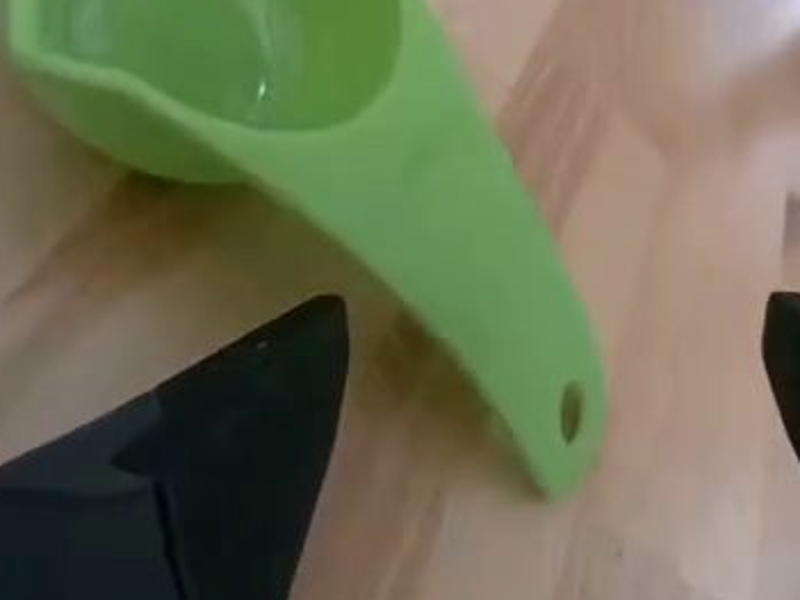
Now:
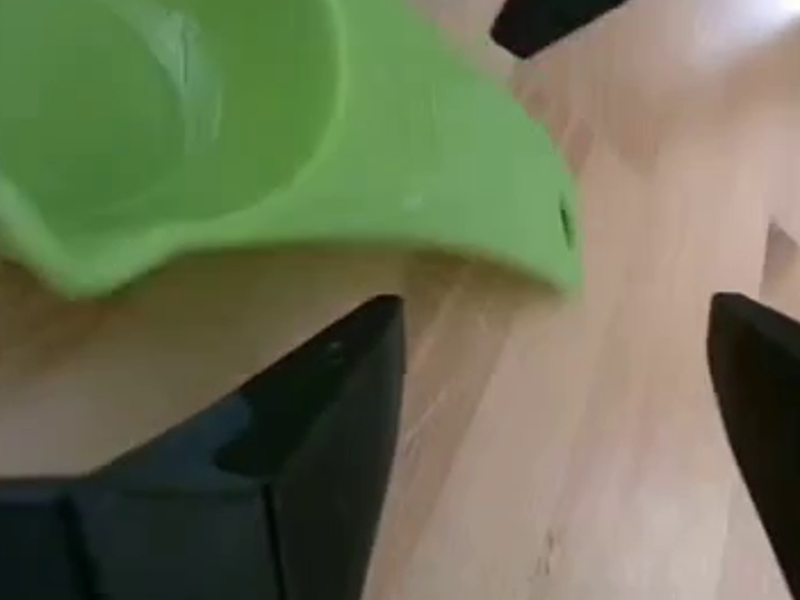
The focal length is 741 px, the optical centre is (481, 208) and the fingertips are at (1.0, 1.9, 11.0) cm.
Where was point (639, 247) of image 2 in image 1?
[662, 213]
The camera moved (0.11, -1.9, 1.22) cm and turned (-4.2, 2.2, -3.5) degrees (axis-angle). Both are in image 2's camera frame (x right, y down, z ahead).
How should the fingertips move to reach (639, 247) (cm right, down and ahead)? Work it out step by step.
Match in image 1: (662, 213)
Lens distortion: small
With the camera's turn undone = (662, 213) rotated by (4.2, -2.2, 3.5) degrees = (633, 169)
Shift in y = 169 - 247 = -78 px
Pixels from centre = 169 - 208 = -39 px
Depth = (focal length * move down - pixels from centre * move ahead) / shift = (741 * (-1.9) - (-39) * 1.22) / (-78) = (-1407.9 - (-47.58)) / (-78) = -1360.32 / (-78) = 17.4 cm
Right of the camera = (x - centre x) * depth / focal length = (639 - 481) * 17.4 / 741 = 3.7 cm
Down from the camera = (y - centre y) * depth / focal length = (247 - 208) * 17.4 / 741 = 0.9 cm
Offset = (right, down, depth) - fingertips = (3.7, 0.9, 17.4) - (1.0, 1.9, 11.0) = (2.7, -1.0, 6.4) cm
If I closed now, would that point be between the fingertips? no
